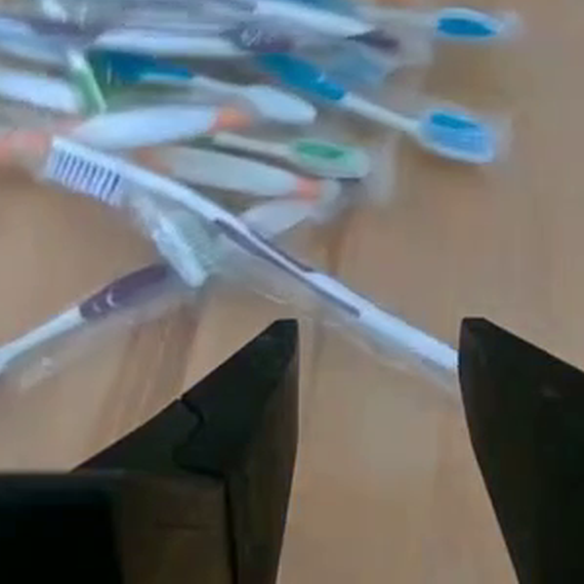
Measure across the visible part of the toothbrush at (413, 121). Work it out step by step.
True span: about 9.9 cm
Edge pixels: (268, 73), (494, 148)
Span in pixels = sqrt((494 - 268)^2 + (148 - 73)^2) = 238 px
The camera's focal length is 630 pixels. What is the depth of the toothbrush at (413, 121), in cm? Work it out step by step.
Distance from the camera = focal length * true span / span in pixels = 630 * 9.9 / 238 = 26.2 cm
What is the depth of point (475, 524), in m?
0.209
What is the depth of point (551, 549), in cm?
7.3
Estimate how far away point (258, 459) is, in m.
0.069
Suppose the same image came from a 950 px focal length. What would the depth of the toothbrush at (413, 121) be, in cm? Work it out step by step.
Distance from the camera = focal length * true span / span in pixels = 950 * 9.9 / 238 = 39.5 cm
